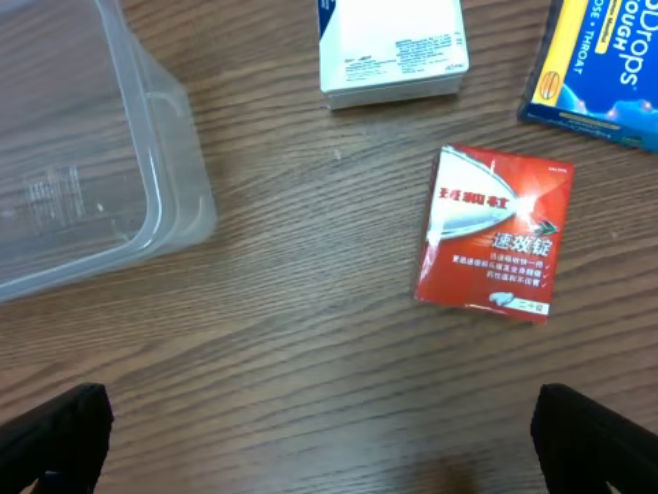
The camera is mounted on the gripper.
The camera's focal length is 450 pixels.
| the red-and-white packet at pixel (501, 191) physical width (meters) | 0.070 |
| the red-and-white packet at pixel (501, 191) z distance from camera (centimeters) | 24.0 |
